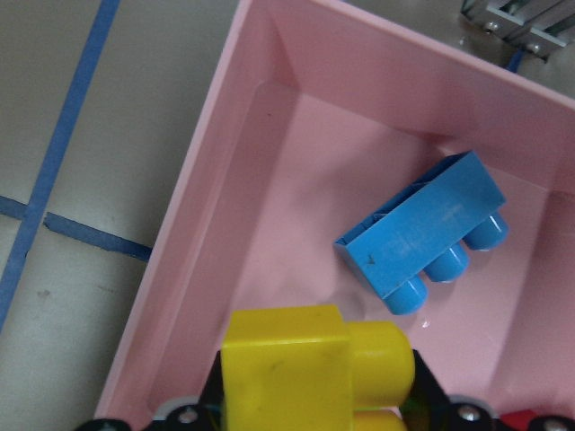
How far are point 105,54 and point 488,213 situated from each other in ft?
0.796

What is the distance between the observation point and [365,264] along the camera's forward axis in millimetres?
233

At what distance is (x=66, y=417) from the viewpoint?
10.05 inches

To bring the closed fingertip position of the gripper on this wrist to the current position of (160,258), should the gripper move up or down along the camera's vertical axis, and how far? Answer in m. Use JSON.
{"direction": "up", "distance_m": 0.042}

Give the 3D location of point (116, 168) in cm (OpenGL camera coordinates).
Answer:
(-10.5, 2.8, -25.0)

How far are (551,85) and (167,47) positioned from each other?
249mm

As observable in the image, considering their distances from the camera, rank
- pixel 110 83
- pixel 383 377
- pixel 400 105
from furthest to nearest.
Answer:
pixel 110 83 → pixel 400 105 → pixel 383 377

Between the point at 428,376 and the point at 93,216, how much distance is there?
0.208 m

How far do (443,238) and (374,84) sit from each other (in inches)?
3.73

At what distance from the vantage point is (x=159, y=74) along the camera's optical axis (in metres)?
0.250

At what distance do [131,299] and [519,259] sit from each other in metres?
0.254

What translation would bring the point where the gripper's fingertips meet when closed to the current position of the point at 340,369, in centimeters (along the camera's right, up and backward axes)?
(0.3, 1.0, 3.0)

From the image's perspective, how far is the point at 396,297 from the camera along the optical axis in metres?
0.238

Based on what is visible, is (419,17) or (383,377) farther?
(419,17)

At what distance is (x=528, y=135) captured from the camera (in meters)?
0.208

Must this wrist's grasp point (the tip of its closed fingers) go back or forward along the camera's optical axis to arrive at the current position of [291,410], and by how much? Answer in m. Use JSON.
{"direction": "back", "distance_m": 0.030}

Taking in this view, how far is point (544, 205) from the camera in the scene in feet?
0.915

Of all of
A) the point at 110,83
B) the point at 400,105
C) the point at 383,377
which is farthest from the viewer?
the point at 110,83

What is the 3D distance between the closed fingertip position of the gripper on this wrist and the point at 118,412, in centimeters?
9.4

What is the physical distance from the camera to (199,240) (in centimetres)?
25.1

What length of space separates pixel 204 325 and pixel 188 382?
37mm

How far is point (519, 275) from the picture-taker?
280mm

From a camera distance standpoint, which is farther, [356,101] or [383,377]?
[356,101]

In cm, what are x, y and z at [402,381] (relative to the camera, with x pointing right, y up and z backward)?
(3.6, -5.4, -13.4)

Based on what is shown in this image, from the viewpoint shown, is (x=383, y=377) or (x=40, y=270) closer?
(x=383, y=377)

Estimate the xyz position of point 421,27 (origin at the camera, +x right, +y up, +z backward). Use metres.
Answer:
(0.082, 0.118, -0.262)

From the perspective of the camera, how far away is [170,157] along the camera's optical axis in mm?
253
